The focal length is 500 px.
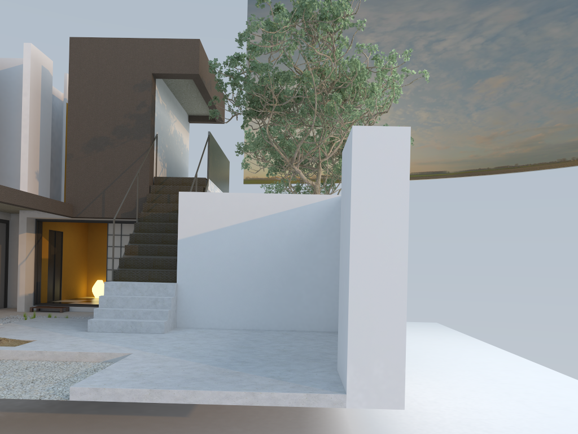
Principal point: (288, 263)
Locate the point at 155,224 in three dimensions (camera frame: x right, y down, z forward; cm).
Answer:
(-252, -75, 942)

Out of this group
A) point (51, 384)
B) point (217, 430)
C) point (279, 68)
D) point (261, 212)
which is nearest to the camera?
point (51, 384)

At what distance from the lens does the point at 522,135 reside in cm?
1851

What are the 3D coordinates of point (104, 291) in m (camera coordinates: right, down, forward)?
(-2.99, 0.44, 8.09)

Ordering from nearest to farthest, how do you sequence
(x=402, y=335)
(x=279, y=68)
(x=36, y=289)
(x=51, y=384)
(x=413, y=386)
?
1. (x=402, y=335)
2. (x=51, y=384)
3. (x=413, y=386)
4. (x=36, y=289)
5. (x=279, y=68)

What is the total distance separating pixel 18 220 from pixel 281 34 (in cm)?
738

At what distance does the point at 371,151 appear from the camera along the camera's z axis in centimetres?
416

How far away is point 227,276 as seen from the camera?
8.22 metres

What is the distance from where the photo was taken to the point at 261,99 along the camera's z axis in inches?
390

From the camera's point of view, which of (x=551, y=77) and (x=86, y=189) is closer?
(x=86, y=189)

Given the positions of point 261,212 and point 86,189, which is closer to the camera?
point 261,212

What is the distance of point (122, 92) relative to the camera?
10.4m

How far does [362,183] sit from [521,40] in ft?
59.7

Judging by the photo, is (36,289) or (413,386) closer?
(413,386)

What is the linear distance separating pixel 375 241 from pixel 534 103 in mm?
17309

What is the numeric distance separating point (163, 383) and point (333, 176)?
12.9m

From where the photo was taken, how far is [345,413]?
617cm

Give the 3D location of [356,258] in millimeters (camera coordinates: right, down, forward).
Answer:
(563, -47, 4161)

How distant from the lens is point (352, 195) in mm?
4165

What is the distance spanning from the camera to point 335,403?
4.16 m

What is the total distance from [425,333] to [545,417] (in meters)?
7.84

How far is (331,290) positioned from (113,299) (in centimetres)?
350

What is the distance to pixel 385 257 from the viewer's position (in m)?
4.16
